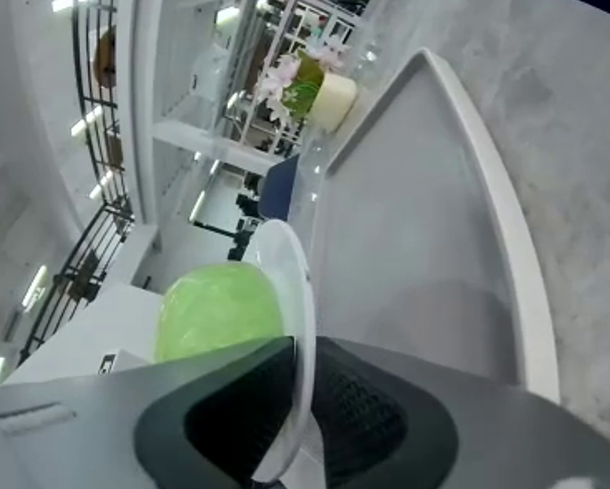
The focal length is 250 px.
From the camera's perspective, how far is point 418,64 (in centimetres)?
22.6

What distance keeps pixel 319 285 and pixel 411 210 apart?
182 millimetres

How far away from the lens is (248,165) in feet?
10.921

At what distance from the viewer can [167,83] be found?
2.838 meters

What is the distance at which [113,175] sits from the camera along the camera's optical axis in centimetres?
414.0

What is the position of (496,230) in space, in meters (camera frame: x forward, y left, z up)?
(0.118, -0.104, 0.006)

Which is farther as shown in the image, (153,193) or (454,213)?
(153,193)

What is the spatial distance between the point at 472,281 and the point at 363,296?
12.7 centimetres

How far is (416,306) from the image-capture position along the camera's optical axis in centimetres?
18.1

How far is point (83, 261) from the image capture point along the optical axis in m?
4.137

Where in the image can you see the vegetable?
[216,311]

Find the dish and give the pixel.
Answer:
[288,283]

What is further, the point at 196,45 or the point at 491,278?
the point at 196,45

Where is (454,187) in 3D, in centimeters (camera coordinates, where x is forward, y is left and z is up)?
(17.0, -11.3, 4.1)

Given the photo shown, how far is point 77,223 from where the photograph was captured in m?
5.213

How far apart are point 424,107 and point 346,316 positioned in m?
0.239

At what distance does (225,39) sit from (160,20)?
6.166ft

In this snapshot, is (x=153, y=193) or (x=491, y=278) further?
(x=153, y=193)

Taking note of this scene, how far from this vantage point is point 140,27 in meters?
1.813
